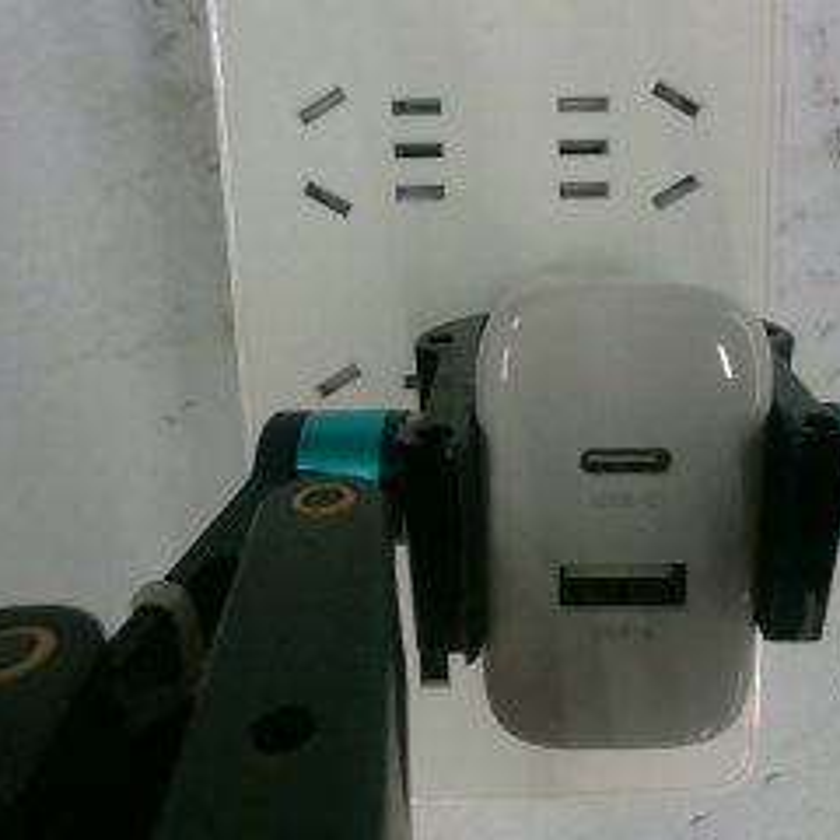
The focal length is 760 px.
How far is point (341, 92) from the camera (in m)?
0.114
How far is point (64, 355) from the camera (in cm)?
15.0
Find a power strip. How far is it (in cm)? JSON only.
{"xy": [477, 145], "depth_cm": 11.6}
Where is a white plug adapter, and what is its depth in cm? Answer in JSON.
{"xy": [624, 365], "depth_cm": 8.9}
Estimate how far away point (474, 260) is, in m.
0.119
